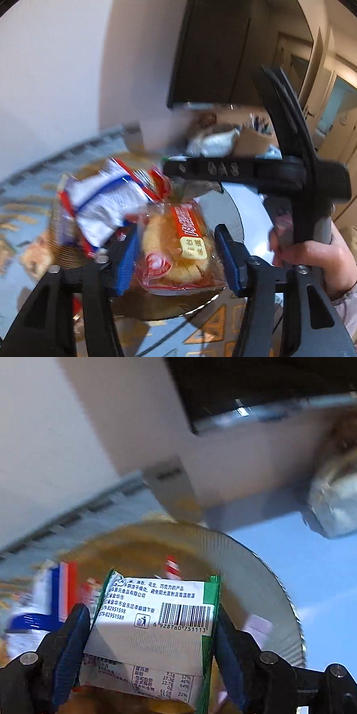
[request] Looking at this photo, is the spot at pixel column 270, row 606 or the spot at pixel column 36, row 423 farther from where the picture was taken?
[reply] The spot at pixel column 36, row 423.
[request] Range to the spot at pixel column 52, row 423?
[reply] 234mm.
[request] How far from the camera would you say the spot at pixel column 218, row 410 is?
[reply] 151mm.
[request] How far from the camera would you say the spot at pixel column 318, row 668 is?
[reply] 184mm.
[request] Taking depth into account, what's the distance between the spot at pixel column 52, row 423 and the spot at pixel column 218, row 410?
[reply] 190mm.
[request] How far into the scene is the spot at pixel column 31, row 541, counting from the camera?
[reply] 263mm.
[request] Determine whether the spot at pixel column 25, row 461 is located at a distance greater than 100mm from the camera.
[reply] Yes.
